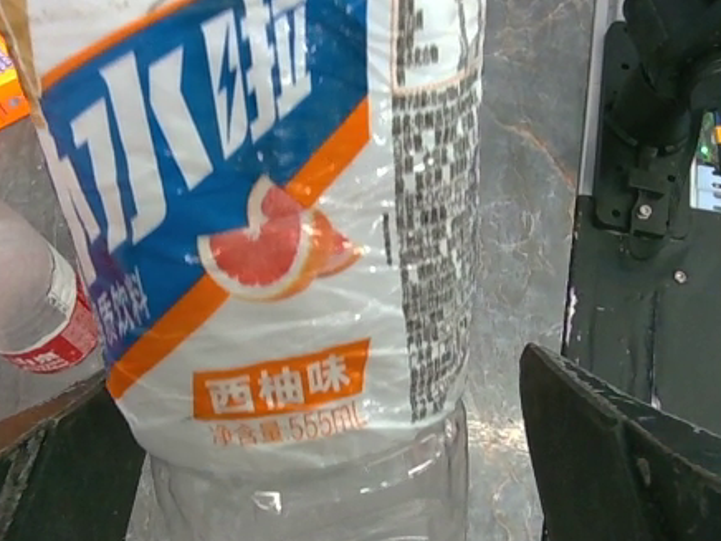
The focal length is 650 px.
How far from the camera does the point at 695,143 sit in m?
0.50

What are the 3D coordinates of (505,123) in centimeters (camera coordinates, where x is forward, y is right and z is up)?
(52.5, 11.6, 11.8)

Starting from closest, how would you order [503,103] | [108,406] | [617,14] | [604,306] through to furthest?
[108,406] < [604,306] < [503,103] < [617,14]

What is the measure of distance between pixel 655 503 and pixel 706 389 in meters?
0.41

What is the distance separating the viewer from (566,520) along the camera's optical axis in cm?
11.9

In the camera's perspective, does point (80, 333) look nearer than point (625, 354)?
Yes

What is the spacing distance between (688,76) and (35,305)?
0.40 metres

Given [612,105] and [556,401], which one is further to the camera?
[612,105]

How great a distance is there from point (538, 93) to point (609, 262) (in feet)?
0.51

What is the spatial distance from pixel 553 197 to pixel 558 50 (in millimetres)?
145

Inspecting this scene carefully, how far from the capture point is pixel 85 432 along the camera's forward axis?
0.11m

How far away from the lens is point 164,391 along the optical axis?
9.5 cm

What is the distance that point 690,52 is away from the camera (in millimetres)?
402

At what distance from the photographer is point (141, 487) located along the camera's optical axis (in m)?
0.41

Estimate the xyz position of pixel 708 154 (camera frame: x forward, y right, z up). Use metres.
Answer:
(0.519, 0.276, 0.092)

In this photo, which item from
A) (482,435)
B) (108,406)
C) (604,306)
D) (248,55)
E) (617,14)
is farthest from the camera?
(617,14)

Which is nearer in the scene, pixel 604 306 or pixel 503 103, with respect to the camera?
pixel 604 306

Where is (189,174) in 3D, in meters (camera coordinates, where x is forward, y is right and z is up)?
(0.082, -0.022, 0.012)

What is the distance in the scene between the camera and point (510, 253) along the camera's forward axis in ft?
1.57

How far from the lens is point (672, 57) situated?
40.6 cm

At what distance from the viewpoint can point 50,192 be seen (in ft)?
1.60

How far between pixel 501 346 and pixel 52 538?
384 mm

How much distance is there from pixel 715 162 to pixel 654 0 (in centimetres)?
16.7
